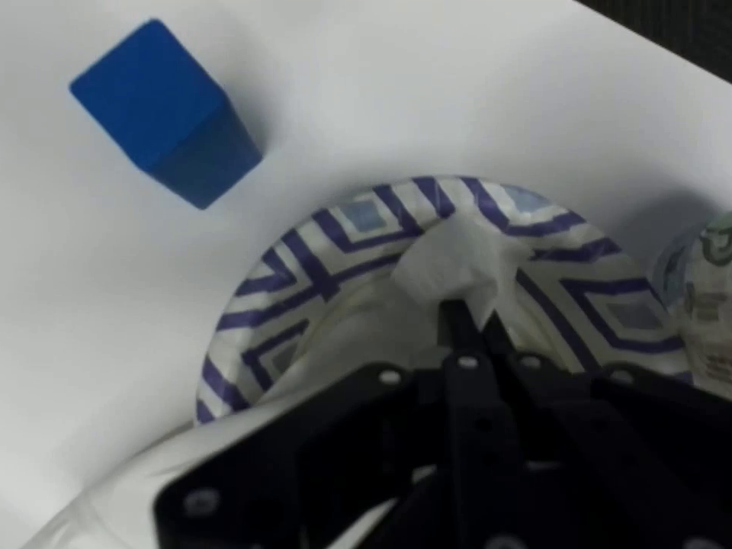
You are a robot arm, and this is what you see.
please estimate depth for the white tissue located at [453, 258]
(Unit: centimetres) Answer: Somewhere near 17.7 cm.
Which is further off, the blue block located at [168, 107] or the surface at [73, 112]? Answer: The surface at [73, 112].
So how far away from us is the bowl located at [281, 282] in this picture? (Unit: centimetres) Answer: I'd estimate 18.8 cm.
